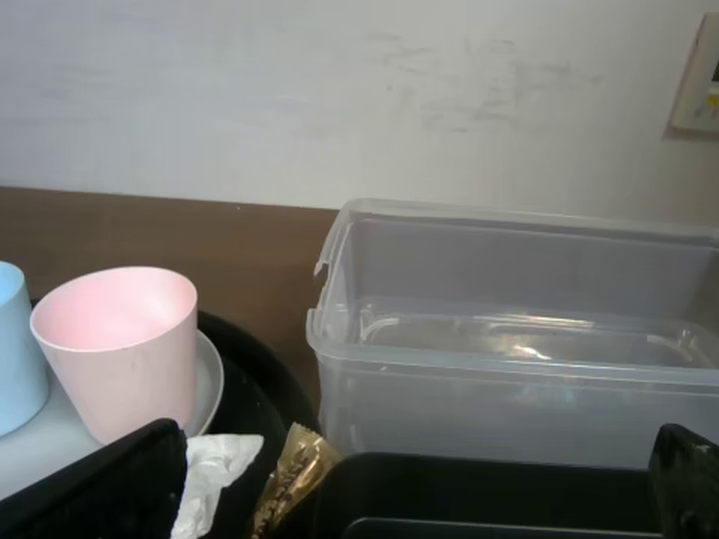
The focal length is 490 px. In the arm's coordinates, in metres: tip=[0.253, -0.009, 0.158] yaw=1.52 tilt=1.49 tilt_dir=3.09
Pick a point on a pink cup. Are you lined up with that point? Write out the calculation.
Pink cup: at (114, 321)
Going straight down, the gripper lands: below the image
Error right in the image ~ -0.178 m
Error up in the image ~ 0.175 m
Image right, in the arm's axes = (cos(yaw), sin(yaw)) = (cos(1.52), sin(1.52)) = (0.051, 0.999)
Image up, in the arm's axes = (-sin(yaw), cos(yaw)) = (-0.999, 0.051)
Move = error right * image right + error up * image up = -0.178 * (0.051, 0.999) + 0.175 * (-0.999, 0.051) = (-0.184, -0.169) m
Target = tip + move = (0.253, -0.009) + (-0.184, -0.169) = (0.069, -0.178) m
Distance to move = sqrt((-0.184)**2 + (-0.169)**2) = 0.250 m
Lined up (within 0.02 m)? 0.250 >= 0.02, so no
